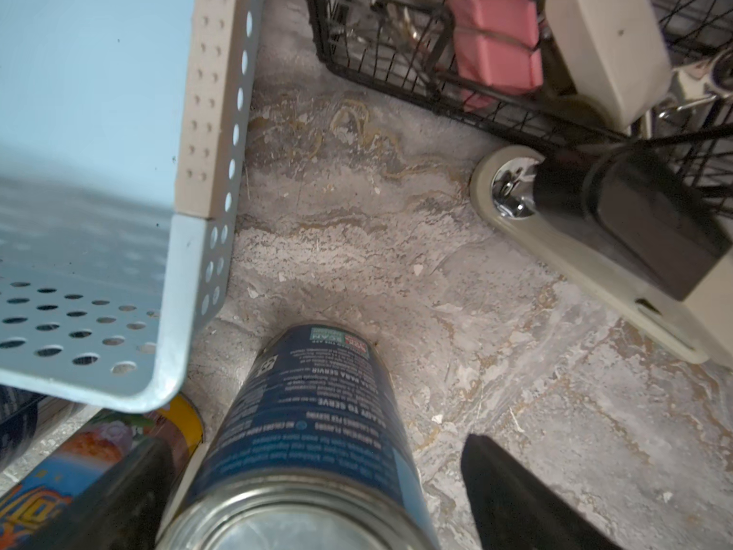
Operator: The bench at pixel [499, 310] is how far from the camera? Answer in a sentence.
Robot: That's 19.2 cm.
Operator: I wonder if the spot at [241, 521] is further away from the camera than the spot at [494, 357]. (Y/N)
Robot: N.
Operator: I wonder if the spot at [138, 385] is further away from the camera than the spot at [297, 273]. (Y/N)
Robot: N.
Operator: What distance separates the spot at [461, 256] from the camera? Tell me briefly.
Robot: Close to 18.5 cm.
